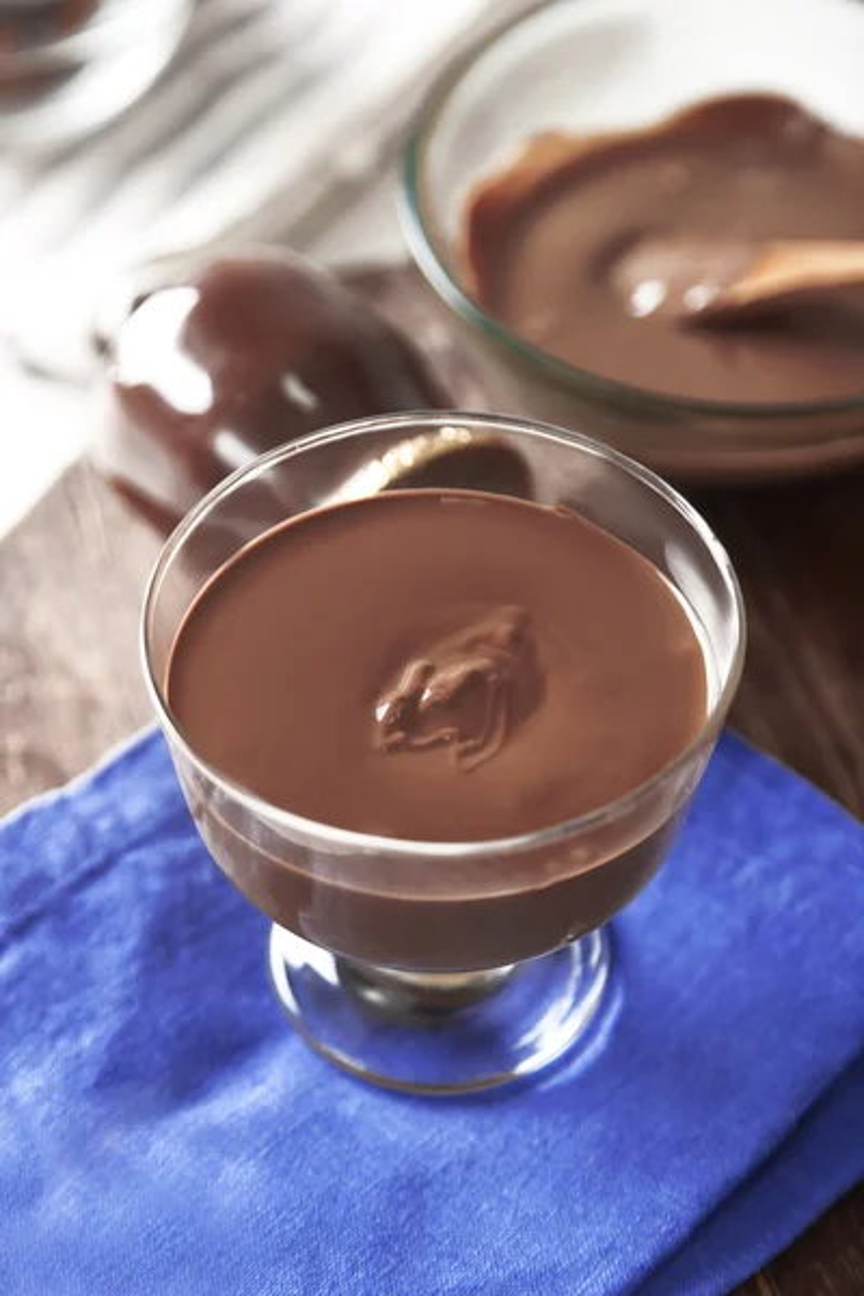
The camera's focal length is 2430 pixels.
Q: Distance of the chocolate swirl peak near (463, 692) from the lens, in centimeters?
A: 37.9 cm.
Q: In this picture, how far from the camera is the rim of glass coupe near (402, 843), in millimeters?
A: 351 mm.
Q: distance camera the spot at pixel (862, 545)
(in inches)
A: 19.3 in.
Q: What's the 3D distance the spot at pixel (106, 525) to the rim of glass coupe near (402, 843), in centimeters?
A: 16.4 cm.
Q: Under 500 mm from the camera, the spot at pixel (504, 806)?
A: Yep.
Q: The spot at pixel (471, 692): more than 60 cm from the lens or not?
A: Nope.
